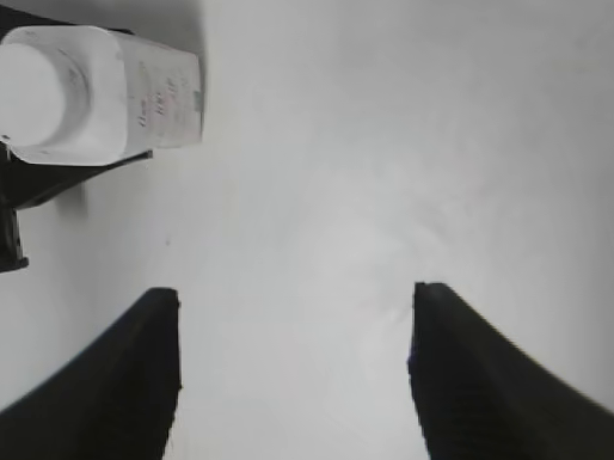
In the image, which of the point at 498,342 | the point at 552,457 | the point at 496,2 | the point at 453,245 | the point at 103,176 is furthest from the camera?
the point at 103,176

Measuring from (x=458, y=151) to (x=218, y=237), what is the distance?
0.470 ft

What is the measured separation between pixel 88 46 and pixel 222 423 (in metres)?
0.241

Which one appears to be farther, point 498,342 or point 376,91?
point 376,91

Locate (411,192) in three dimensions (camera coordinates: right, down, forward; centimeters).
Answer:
(5.6, -2.0, 31.3)

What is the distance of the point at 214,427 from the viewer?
1.220ft

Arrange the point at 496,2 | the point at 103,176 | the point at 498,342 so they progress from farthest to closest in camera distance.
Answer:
the point at 103,176 → the point at 496,2 → the point at 498,342

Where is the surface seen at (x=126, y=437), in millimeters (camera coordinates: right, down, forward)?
(-27, 31, 90)

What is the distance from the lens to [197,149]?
33.2cm

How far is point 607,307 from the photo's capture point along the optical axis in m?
0.307

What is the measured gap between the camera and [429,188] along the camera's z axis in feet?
1.020

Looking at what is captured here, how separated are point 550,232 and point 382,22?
13.8 cm

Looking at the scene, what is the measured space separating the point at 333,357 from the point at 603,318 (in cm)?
14.5

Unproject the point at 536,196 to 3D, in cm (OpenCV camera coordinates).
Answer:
(11.7, -1.7, 30.1)

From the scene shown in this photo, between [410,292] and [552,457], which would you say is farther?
[410,292]

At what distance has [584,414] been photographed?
2.99 inches

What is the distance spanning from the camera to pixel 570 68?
28.4cm

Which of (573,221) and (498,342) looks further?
(573,221)

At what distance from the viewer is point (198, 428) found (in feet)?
1.228

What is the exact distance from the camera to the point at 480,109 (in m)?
0.297

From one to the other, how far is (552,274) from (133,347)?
0.872 feet

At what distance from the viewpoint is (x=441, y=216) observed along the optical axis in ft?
1.028

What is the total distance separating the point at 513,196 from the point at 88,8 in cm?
25.3
